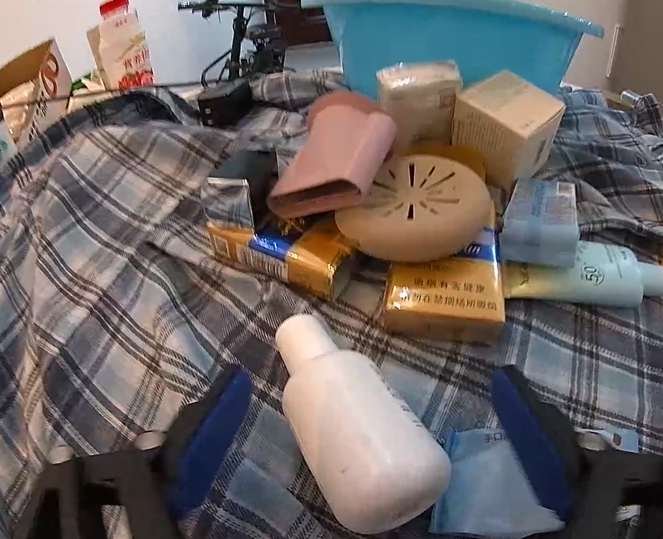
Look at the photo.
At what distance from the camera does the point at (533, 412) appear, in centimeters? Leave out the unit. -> 7.3
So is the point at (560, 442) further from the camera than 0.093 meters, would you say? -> No.
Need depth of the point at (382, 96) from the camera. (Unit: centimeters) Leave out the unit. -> 19.2
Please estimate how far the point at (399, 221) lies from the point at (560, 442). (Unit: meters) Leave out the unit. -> 0.116
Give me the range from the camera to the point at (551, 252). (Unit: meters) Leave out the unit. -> 0.149
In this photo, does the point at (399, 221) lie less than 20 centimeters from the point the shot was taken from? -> Yes.
